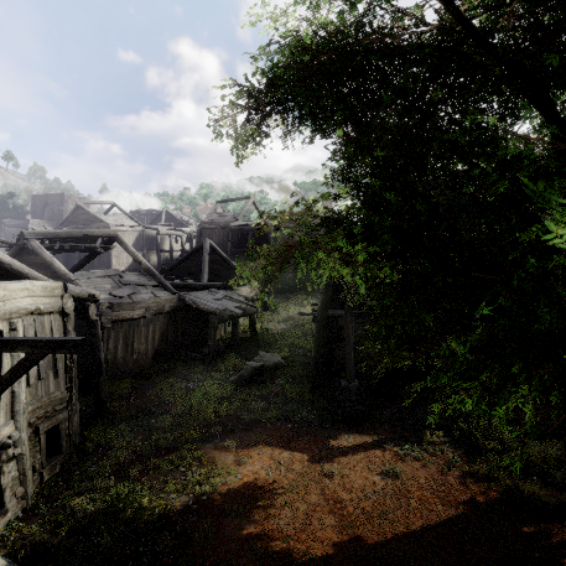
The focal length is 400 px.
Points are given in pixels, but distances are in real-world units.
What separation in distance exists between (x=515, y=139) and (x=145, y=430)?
1280 centimetres

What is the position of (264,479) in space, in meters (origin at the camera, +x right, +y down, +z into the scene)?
(-0.49, 4.89, 10.57)

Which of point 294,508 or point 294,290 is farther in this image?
point 294,290

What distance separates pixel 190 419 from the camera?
13623 mm

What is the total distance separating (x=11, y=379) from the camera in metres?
5.38

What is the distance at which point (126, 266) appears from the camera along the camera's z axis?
45151mm

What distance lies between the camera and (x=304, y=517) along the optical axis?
30.5 feet

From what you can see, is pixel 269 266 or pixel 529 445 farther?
pixel 529 445

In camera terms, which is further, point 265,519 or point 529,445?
point 529,445

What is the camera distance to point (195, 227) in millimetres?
75250

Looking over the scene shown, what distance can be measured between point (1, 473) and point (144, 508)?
3066 millimetres

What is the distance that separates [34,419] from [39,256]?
1029 cm

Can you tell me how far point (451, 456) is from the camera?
11.5m

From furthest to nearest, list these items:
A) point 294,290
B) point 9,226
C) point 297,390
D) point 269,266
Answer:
point 9,226 → point 294,290 → point 297,390 → point 269,266

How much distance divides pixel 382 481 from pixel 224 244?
35.9 m

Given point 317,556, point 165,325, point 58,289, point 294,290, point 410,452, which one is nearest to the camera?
point 317,556

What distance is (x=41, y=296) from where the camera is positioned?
33.5 ft

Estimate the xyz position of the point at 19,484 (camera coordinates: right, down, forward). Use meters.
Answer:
(-5.90, 4.44, 9.28)

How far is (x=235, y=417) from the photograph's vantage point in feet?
46.2

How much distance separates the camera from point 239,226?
4308cm

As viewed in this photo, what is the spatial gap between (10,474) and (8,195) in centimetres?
6274

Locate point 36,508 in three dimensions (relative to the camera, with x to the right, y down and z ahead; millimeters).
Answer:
(-5584, 5028, 9469)

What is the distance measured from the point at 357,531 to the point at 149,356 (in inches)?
516
